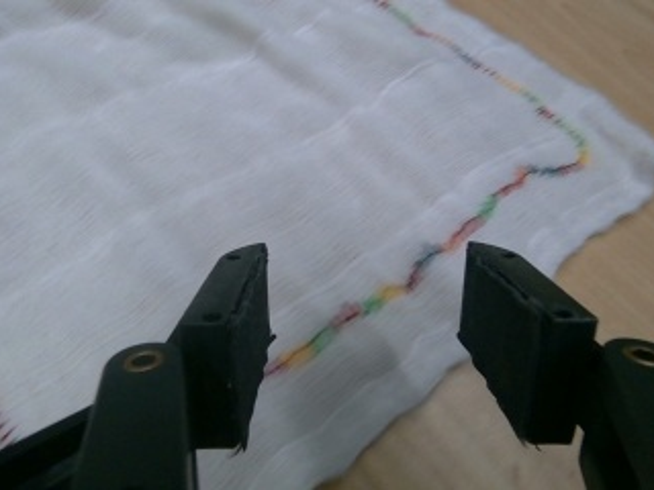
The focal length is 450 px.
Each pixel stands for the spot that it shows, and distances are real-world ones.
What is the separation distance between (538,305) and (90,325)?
0.115m

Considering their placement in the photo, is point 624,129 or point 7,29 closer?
point 7,29

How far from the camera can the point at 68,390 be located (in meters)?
0.117

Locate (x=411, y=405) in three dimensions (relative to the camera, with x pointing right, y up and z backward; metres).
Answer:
(0.025, -0.046, -0.128)

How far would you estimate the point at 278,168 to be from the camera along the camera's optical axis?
0.157 metres

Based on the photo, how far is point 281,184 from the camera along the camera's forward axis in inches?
6.07

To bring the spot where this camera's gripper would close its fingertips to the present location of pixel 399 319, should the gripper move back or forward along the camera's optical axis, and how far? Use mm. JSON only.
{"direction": "forward", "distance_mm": 26}

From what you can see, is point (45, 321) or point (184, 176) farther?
point (184, 176)

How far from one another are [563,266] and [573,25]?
142mm

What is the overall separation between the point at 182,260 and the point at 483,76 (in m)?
0.150

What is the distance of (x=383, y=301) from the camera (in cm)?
14.0

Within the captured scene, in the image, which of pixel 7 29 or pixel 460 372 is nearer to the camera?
pixel 460 372

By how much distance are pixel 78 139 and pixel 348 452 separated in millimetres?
133

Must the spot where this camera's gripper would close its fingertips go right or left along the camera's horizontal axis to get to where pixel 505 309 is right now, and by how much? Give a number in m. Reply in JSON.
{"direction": "right", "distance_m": 0.022}

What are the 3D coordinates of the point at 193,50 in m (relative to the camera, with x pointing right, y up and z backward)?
(-0.053, 0.078, -0.176)

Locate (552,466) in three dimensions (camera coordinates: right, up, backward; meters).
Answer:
(0.064, -0.063, -0.125)

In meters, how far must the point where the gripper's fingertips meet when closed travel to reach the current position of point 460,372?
0.049

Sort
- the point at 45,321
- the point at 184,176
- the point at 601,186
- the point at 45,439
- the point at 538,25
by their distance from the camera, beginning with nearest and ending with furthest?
the point at 45,439
the point at 45,321
the point at 184,176
the point at 601,186
the point at 538,25

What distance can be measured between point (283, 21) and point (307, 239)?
0.106 meters

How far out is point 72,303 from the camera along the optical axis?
5.03 inches

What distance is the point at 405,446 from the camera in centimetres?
12.2

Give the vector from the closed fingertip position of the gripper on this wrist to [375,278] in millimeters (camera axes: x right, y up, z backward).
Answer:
(6, -4, -31)

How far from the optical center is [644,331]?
148 millimetres

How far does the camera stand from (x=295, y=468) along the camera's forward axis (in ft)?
0.383

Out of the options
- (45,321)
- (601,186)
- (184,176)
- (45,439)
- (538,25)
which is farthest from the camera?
(538,25)

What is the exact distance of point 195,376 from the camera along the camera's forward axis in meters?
0.068
